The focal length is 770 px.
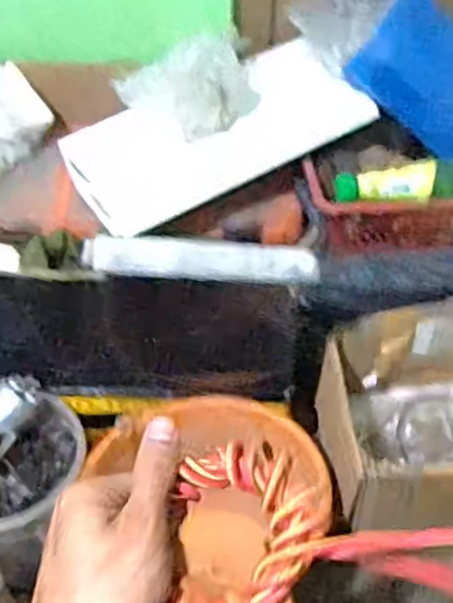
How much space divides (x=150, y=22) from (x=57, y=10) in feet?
0.357

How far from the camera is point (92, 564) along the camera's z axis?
1.097 feet

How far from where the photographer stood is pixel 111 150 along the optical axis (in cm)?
88.7

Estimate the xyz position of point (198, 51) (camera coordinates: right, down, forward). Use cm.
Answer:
(-2.5, -25.3, 81.0)

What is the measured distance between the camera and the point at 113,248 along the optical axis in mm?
672

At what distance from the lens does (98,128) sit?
2.938ft

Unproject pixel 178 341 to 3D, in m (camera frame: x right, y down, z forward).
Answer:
(-0.051, 0.046, 0.858)

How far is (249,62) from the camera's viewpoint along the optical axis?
3.157 ft

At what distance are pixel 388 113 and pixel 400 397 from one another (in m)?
0.342

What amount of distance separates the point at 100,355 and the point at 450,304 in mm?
411

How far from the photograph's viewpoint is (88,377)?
85.0 cm

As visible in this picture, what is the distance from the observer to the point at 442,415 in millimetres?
927

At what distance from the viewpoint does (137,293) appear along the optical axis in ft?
2.781

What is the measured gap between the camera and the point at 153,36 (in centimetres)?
98.0

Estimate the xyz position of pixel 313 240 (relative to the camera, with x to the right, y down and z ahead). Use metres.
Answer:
(0.108, -0.073, 0.937)
